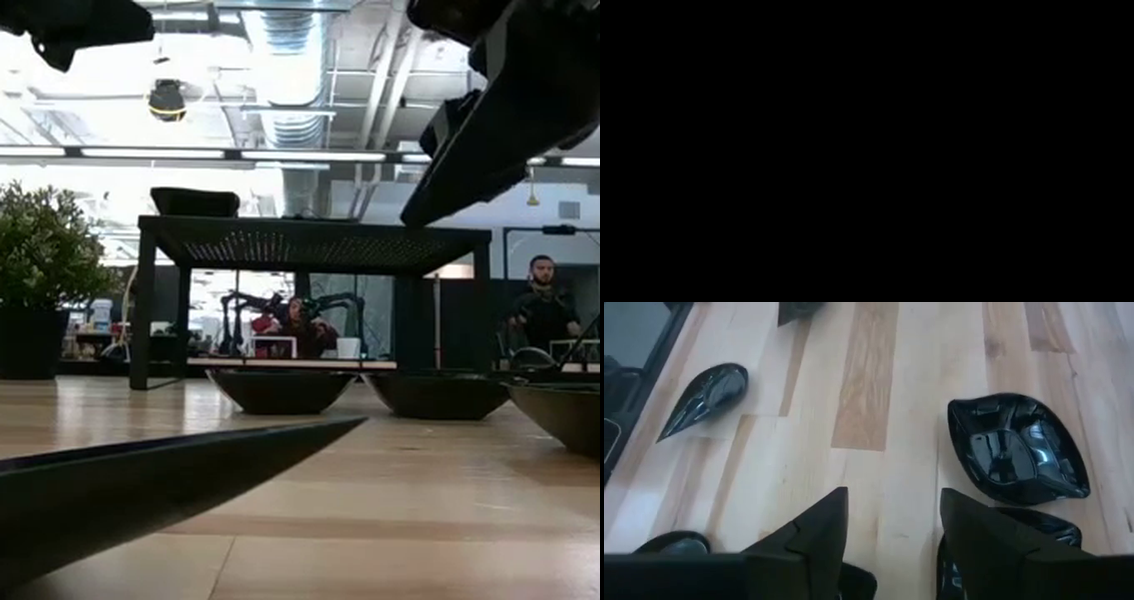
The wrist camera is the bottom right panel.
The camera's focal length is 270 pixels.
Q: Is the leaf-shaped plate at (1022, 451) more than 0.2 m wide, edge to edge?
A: no
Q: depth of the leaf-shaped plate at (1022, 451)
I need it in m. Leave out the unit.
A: 0.196
